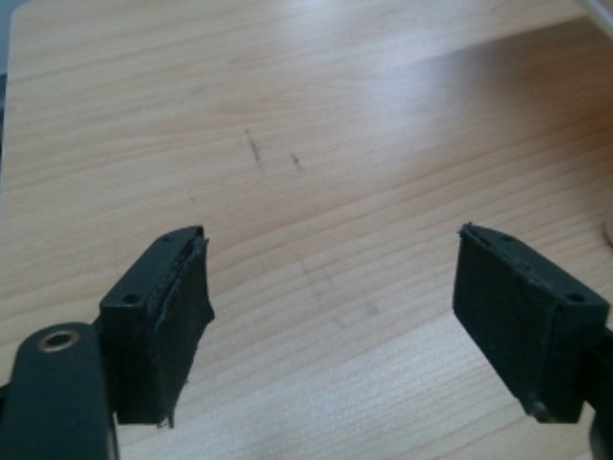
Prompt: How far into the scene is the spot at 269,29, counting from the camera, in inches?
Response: 13.5 in.

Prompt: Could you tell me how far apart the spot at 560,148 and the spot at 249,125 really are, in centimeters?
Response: 18.8 cm.

